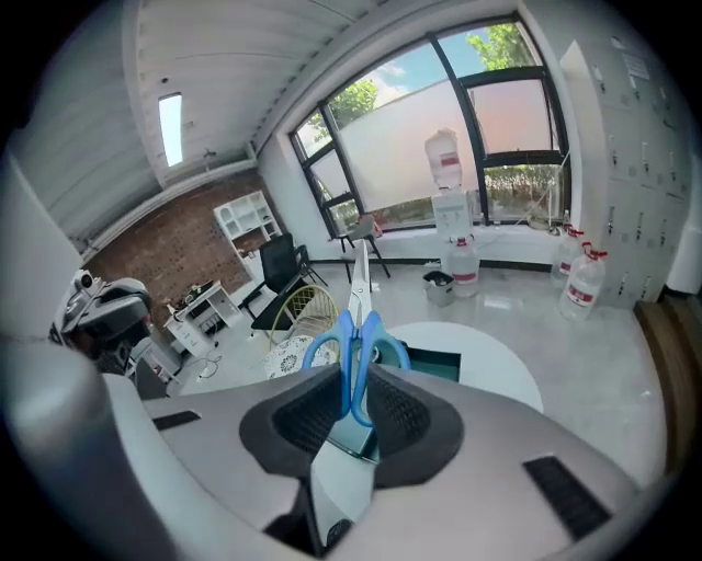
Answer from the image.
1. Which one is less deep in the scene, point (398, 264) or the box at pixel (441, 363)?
the box at pixel (441, 363)
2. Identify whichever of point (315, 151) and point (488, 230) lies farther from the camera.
point (315, 151)
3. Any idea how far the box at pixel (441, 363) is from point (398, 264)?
2.24 metres
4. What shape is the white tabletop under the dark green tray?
Round
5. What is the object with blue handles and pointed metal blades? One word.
Scissors
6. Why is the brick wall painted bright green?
The brick wall isn't bright green; it's reddish-brown.
